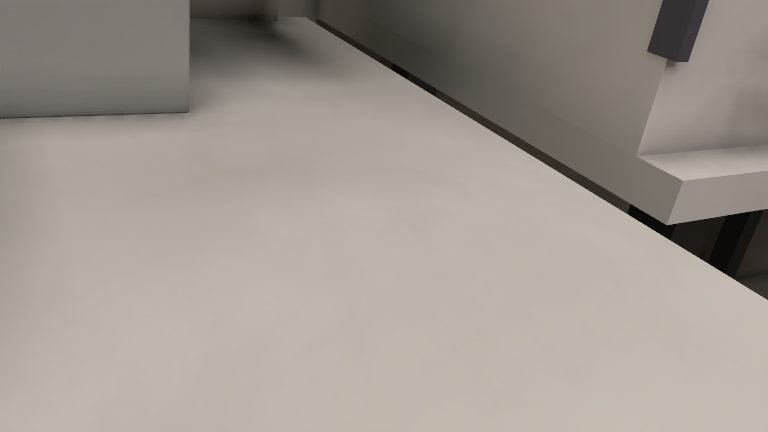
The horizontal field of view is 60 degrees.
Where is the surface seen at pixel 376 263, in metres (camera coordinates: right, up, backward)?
(-0.004, -0.025, -0.353)

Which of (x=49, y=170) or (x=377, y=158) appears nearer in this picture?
(x=49, y=170)

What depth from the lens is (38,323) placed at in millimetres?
274

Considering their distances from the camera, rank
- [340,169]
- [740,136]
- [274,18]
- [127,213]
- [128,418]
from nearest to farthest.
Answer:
[128,418], [127,213], [340,169], [740,136], [274,18]

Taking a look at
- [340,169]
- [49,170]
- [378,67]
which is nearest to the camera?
[49,170]

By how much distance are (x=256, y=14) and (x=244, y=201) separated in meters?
0.511

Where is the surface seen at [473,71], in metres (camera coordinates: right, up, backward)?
(0.101, 0.163, -0.753)

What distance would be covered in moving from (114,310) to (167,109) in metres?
0.253

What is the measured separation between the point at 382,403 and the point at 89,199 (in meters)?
0.215

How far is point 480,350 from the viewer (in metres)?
0.298

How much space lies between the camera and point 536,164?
51.8 centimetres

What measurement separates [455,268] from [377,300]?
57mm

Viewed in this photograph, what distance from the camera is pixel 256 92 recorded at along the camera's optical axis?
583 millimetres

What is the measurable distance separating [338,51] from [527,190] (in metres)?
0.365

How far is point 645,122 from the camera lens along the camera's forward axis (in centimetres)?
55.5

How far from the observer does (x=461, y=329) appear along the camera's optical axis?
12.20 inches

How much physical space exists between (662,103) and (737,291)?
222 mm

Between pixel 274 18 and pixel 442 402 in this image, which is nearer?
pixel 442 402

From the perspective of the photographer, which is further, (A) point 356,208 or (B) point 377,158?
(B) point 377,158

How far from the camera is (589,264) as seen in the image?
15.11 inches

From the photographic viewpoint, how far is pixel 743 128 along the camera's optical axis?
623 mm

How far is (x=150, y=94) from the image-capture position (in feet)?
1.619

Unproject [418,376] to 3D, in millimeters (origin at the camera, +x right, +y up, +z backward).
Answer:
(14, -66, -276)
